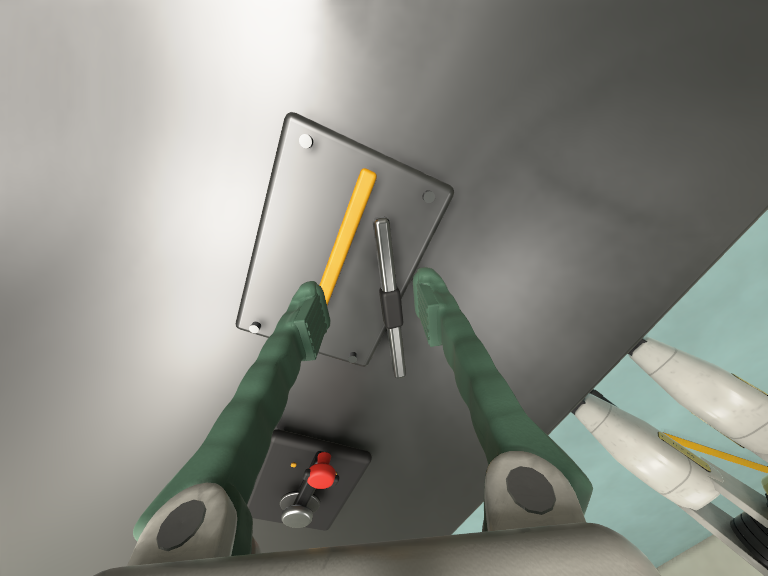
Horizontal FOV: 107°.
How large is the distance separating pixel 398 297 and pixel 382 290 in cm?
1.4

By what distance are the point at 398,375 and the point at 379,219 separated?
0.470 ft

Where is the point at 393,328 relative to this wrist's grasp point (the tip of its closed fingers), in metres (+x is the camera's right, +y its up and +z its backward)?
(0.016, -0.027, -0.063)

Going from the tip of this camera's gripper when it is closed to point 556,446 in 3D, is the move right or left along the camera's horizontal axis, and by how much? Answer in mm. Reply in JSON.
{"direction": "right", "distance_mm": 51}

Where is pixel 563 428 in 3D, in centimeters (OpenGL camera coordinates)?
(103.2, -80.8, -163.2)

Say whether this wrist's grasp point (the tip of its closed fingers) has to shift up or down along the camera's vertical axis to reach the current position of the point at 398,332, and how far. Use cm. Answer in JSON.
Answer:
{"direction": "down", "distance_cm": 3.1}

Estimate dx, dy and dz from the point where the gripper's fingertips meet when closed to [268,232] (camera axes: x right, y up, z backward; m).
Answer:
(-0.079, 0.049, -0.038)

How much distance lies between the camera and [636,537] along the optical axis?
7.272ft

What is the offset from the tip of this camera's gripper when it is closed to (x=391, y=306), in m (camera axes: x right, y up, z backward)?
(0.014, -0.008, -0.052)

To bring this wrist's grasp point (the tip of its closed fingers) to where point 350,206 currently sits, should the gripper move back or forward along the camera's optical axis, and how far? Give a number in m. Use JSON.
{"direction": "forward", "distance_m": 0.025}

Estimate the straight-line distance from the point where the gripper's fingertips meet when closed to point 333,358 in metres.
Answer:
0.142

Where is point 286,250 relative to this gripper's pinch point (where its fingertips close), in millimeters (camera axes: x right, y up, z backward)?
(-67, 36, -44)

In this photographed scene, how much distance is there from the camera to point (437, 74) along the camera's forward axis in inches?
7.57

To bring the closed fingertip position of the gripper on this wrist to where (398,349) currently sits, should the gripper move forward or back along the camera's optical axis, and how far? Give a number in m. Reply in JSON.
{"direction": "forward", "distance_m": 0.073}

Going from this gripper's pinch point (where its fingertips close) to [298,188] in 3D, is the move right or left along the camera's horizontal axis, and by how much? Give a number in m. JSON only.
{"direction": "left", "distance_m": 0.052}

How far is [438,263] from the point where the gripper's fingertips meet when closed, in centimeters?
9.9

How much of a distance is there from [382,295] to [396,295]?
11 mm

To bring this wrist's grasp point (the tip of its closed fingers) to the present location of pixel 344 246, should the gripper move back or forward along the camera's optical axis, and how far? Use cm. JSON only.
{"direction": "forward", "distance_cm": 3.7}

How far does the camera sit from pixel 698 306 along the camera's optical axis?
129.8 centimetres

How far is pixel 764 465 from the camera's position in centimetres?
185.0
